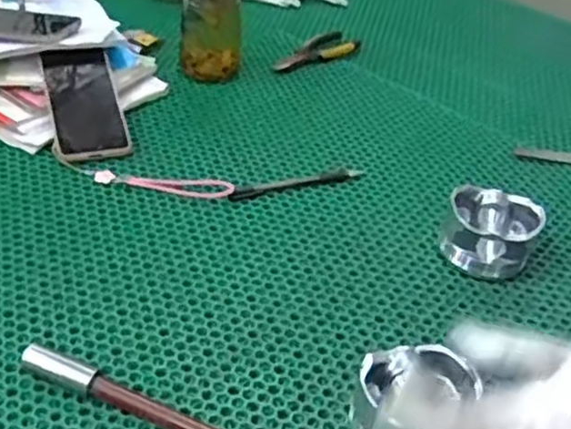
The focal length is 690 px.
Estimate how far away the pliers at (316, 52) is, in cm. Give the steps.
Edge pixels: (273, 65), (360, 43)
Actual size parallel to the image plane ~ 12.5 cm
Size in pixels = sqrt((360 - 273)**2 + (65 - 43)**2) = 90 px
Distance = focal length * actual size / size in pixels = 690 * 12.5 / 90 = 95.8 cm
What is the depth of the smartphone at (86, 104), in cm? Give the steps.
Edge pixels: (77, 49), (96, 159)
Actual size parallel to the image plane ~ 12.6 cm
Size in pixels = sqrt((96 - 77)**2 + (159 - 49)**2) = 112 px
Distance = focal length * actual size / size in pixels = 690 * 12.6 / 112 = 77.6 cm
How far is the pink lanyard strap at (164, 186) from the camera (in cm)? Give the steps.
Edge pixels: (93, 179), (234, 191)
Actual size parallel to the image plane ~ 14.7 cm
Size in pixels = sqrt((234 - 93)**2 + (191 - 179)**2) = 142 px
Distance = focal length * actual size / size in pixels = 690 * 14.7 / 142 = 71.4 cm
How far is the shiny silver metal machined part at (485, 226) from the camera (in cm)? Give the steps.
Edge pixels: (444, 219), (535, 246)
Actual size parallel to the image plane ~ 9.1 cm
Size in pixels = sqrt((535 - 444)**2 + (246 - 219)**2) = 95 px
Distance = focal length * actual size / size in pixels = 690 * 9.1 / 95 = 66.1 cm
